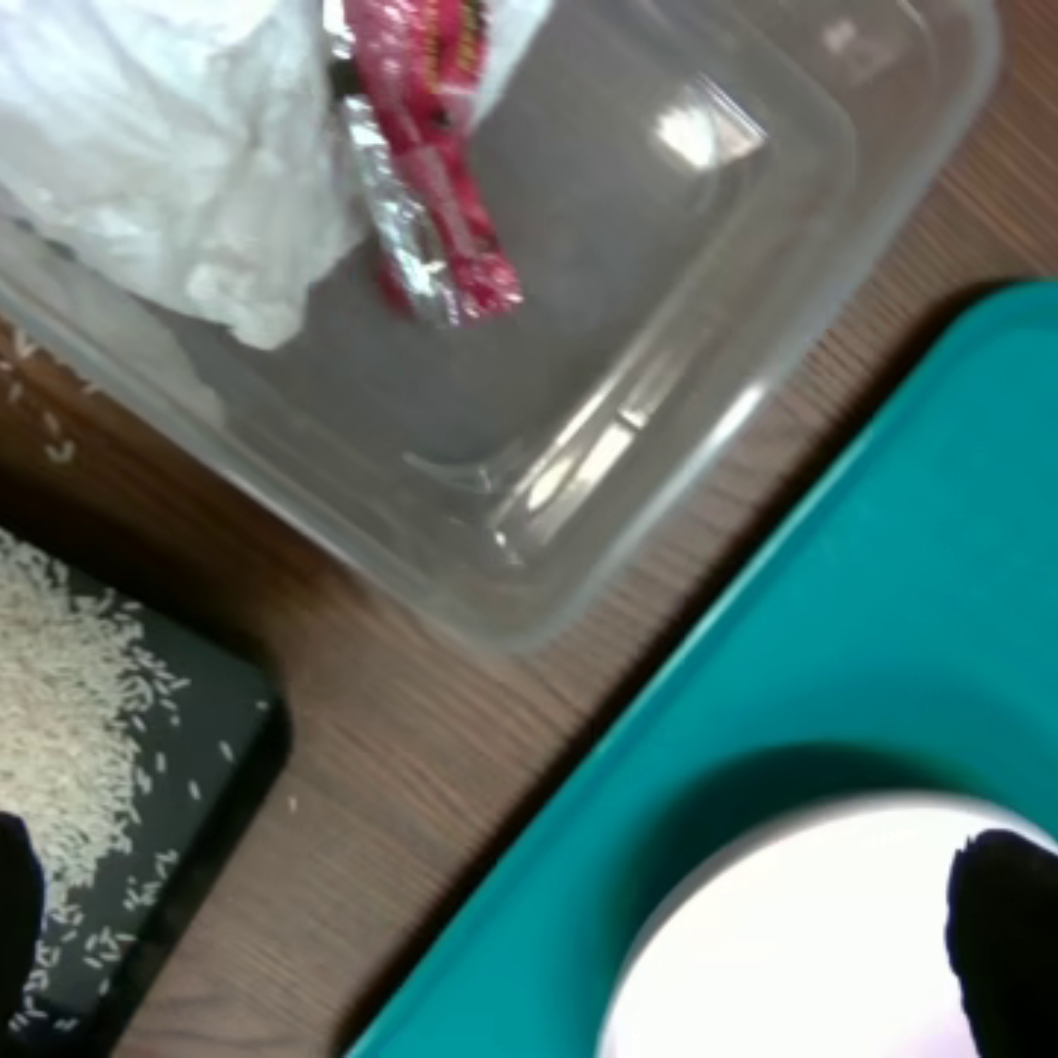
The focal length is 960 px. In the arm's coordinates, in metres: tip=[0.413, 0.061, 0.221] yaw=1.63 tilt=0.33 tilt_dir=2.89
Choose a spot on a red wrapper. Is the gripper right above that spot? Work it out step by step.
Red wrapper: at (421, 45)
Where the gripper would land: (437, 605)
Gap right in the image ~ -0.003 m
Gap up in the image ~ 0.142 m
Image right, in the arm's axes = (cos(yaw), sin(yaw)) = (cos(1.63), sin(1.63)) = (-0.059, 0.998)
Image up, in the arm's axes = (-sin(yaw), cos(yaw)) = (-0.998, -0.059)
Move = gap right * image right + gap up * image up = -0.003 * (-0.059, 0.998) + 0.142 * (-0.998, -0.059) = (-0.142, -0.011) m
Target = tip + move = (0.413, 0.061) + (-0.142, -0.011) = (0.271, 0.050) m
Distance to move = sqrt((-0.142)**2 + (-0.011)**2) = 0.142 m
Lined up (within 0.02 m)? 0.142 >= 0.02, so no
